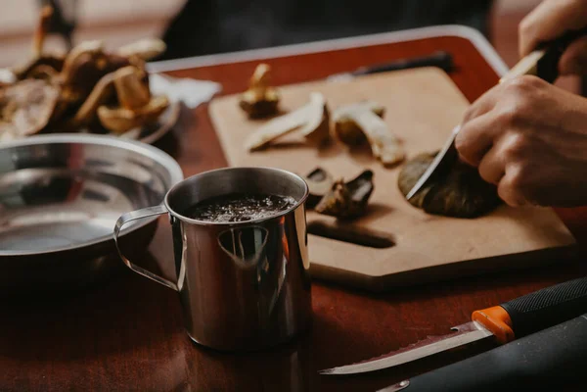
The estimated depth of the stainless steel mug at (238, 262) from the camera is 0.662 m.
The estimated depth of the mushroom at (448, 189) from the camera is 0.821 m.
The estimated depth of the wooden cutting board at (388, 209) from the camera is 0.836 m.
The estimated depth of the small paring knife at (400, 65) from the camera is 1.098 m.
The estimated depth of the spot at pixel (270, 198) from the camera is 0.705 m.
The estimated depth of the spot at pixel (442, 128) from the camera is 0.970 m.
